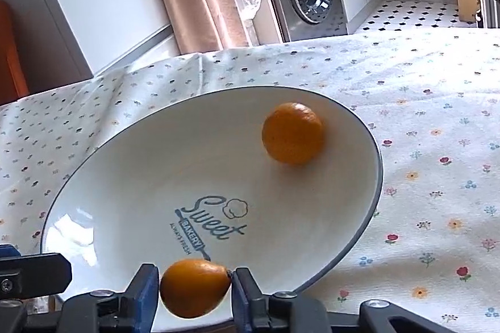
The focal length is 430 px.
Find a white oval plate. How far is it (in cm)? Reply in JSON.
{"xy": [188, 181], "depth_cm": 30.4}
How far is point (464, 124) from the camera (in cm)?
25.8
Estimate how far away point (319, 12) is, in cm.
183.6
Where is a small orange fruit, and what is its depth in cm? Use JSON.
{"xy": [292, 130], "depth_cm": 26.2}
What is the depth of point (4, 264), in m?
0.153
